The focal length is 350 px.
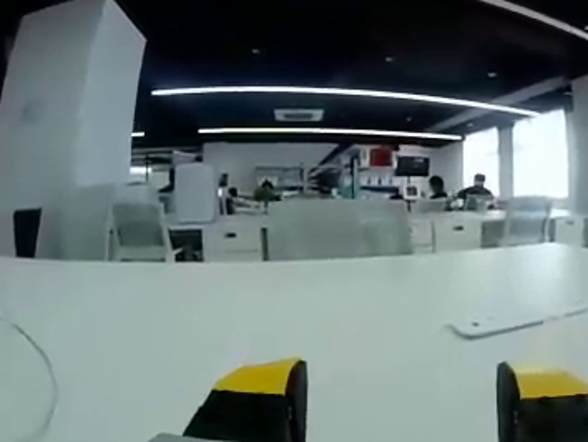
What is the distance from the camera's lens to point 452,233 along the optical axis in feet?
8.182

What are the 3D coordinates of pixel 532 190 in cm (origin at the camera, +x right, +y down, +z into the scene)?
(368.2, -50.1, 454.1)

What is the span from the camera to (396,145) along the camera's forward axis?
16.910ft

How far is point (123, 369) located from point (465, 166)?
536.5 centimetres

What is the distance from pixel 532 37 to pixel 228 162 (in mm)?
4713

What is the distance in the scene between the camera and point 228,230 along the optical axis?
2416mm

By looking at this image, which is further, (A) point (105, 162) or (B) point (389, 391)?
(A) point (105, 162)

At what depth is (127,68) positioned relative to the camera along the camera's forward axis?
317.6cm

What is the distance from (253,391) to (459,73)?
491.8cm

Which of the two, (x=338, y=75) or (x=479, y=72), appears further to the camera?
(x=338, y=75)

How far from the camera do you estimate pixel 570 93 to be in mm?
3649

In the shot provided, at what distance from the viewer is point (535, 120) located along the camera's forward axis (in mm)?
4463

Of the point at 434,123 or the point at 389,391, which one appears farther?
the point at 434,123

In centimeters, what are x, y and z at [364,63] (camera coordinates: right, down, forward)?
(81.6, -203.1, 414.6)

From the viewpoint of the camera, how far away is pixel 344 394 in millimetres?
297

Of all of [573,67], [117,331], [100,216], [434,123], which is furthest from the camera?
[434,123]

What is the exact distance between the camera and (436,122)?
5259 millimetres

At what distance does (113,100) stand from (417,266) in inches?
128.37

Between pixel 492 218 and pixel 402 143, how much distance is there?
9.068ft

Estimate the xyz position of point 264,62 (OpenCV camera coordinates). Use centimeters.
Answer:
(-48.9, -206.8, 433.1)

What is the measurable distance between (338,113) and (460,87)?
1.995 metres

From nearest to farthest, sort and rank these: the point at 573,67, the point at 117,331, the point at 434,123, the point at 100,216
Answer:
the point at 117,331 < the point at 100,216 < the point at 573,67 < the point at 434,123

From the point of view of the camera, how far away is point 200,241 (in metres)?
2.503
